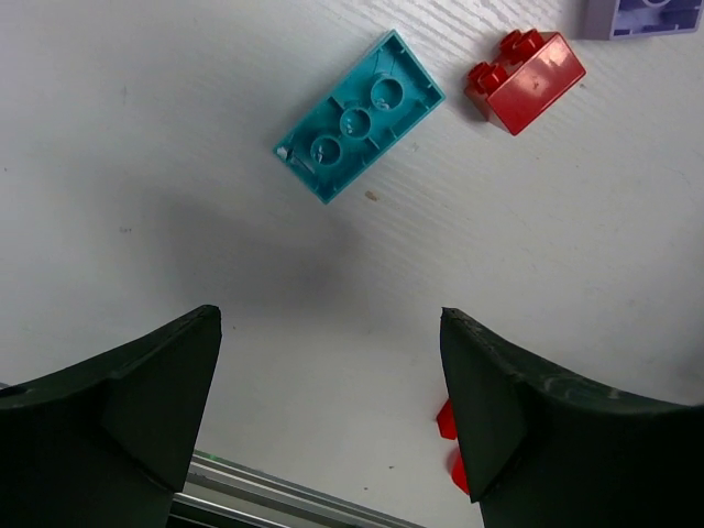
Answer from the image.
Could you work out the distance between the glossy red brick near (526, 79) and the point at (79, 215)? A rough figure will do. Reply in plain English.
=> The Euclidean distance from the glossy red brick near (526, 79) to the point at (79, 215) measures 204 millimeters.
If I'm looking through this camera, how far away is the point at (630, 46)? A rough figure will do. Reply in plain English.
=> Seen from the camera, the point at (630, 46) lies at a depth of 177 millimeters.
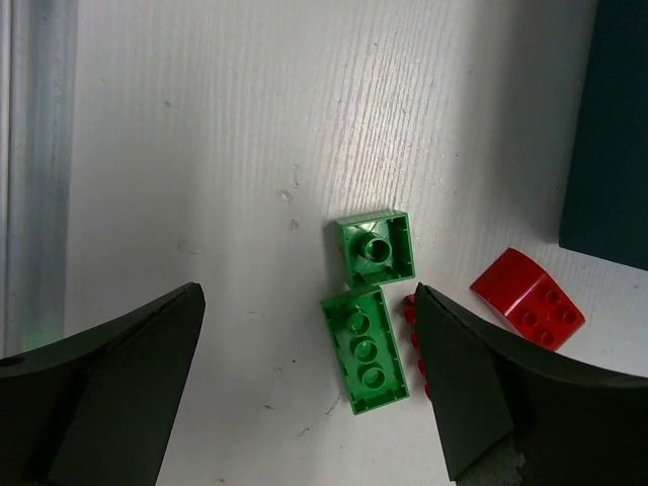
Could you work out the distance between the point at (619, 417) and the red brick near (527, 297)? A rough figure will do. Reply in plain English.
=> The Euclidean distance from the point at (619, 417) to the red brick near (527, 297) measures 169 millimeters.
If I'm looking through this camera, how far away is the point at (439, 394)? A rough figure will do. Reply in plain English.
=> Seen from the camera, the point at (439, 394) lies at a depth of 117 millimeters.
